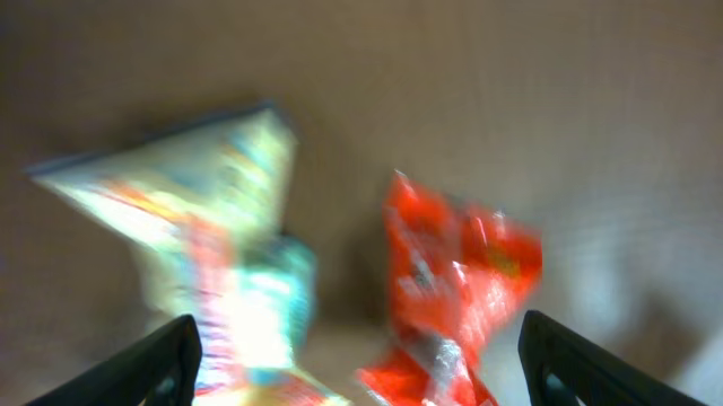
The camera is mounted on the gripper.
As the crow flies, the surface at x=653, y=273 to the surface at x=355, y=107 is 26.0 cm.
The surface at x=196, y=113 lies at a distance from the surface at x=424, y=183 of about 16.7 cm.
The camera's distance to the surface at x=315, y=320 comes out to 26.9 cm.
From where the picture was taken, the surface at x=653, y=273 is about 27.9 cm away.
